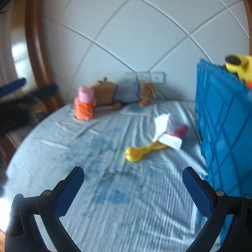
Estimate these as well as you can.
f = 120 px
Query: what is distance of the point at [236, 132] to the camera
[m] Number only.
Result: 0.121
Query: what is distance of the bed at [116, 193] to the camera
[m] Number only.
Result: 0.333
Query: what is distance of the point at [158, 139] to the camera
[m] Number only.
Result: 0.440
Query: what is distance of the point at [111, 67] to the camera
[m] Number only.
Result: 0.746
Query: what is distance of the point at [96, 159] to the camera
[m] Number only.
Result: 0.456
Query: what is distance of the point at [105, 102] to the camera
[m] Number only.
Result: 0.706
